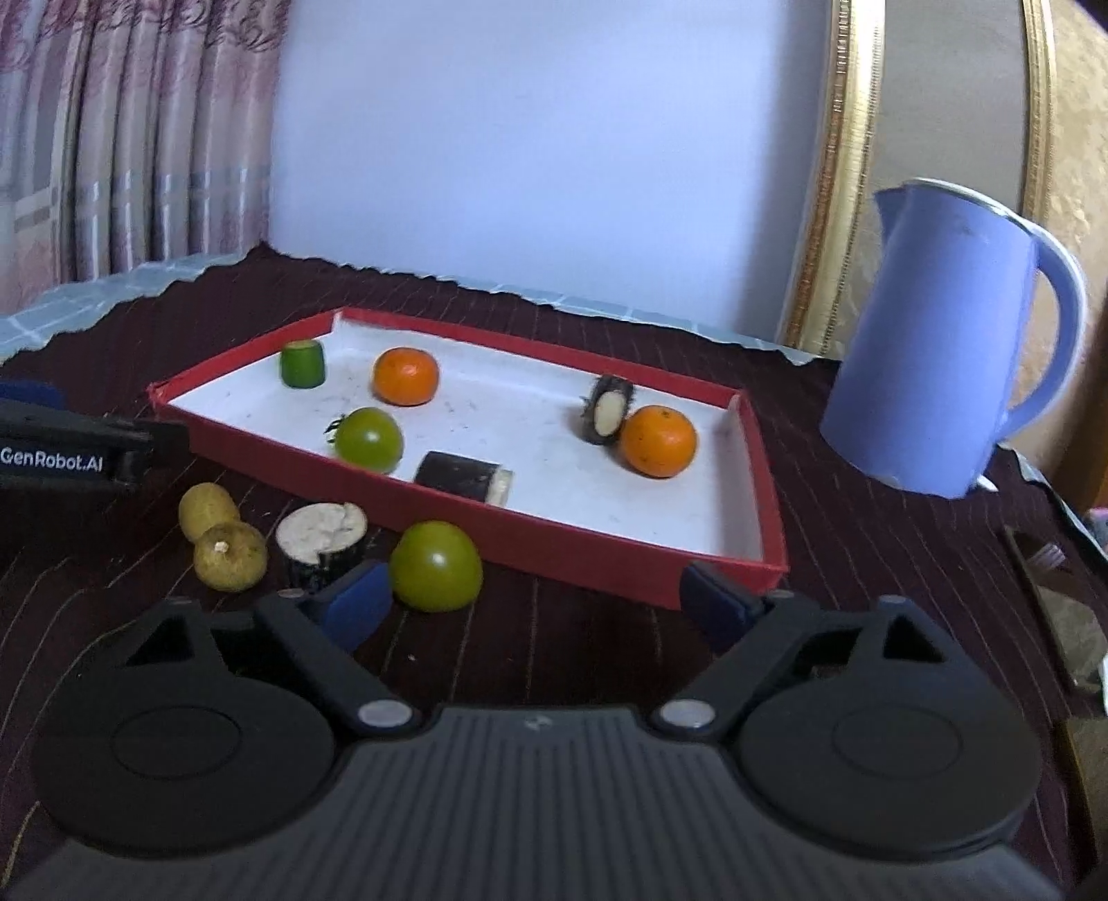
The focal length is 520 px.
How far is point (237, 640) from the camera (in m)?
0.074
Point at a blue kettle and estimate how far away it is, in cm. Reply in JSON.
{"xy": [917, 411], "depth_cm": 29.2}
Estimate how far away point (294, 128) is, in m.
0.994
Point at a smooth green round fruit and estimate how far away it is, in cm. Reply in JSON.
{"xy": [436, 574], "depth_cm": 17.0}
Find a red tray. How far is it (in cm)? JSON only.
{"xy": [659, 524], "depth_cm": 24.6}
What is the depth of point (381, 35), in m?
0.835
